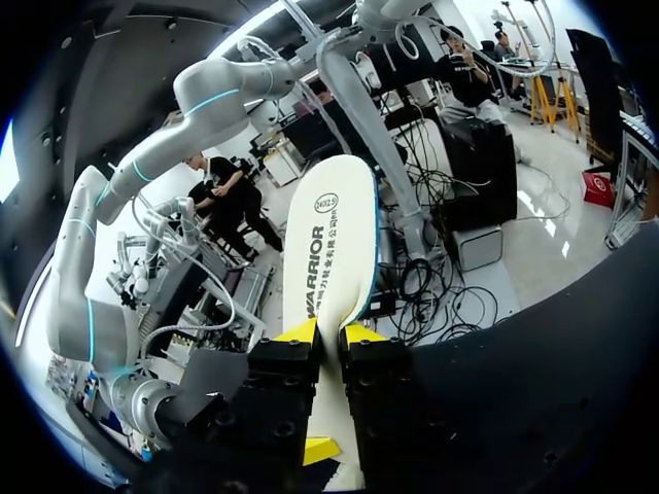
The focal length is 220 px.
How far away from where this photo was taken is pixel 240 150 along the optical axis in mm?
5596

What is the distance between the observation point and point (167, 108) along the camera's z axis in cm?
270.6

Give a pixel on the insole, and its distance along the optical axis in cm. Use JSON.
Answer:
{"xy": [331, 236], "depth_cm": 14.4}

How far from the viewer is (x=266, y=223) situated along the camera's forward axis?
2.109m

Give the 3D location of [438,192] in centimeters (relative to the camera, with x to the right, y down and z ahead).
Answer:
(56.2, -25.9, 103.3)

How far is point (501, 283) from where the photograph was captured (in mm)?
761

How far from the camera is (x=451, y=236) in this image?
0.901m

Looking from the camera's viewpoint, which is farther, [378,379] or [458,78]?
[458,78]

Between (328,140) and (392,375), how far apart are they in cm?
118.2

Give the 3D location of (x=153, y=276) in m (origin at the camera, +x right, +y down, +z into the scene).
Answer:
(-1.173, 0.228, 1.073)

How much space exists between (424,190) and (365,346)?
1125 mm

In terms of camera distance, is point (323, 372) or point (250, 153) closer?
point (323, 372)

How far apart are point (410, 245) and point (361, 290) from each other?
1.051 meters

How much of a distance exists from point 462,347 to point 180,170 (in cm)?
552.9

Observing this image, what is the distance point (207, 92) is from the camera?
0.910 ft

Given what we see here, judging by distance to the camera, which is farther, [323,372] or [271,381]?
[323,372]

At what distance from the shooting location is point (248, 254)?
2475 mm

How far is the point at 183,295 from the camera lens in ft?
3.210
